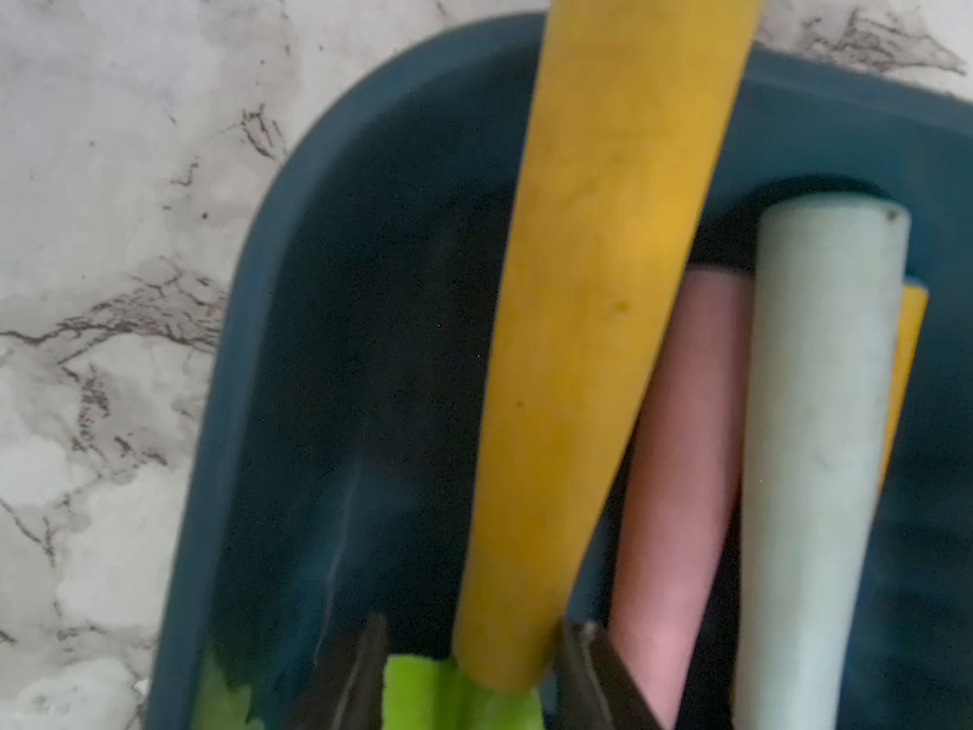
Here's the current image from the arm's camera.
1. In the camera view, which side of the light-blue shovel, left or right, faces toward the gripper?
Left
2. Is the gripper's horizontal pixel coordinate smaller or larger than the light-blue shovel's, when x is measured from the right edge of the camera image?
Larger
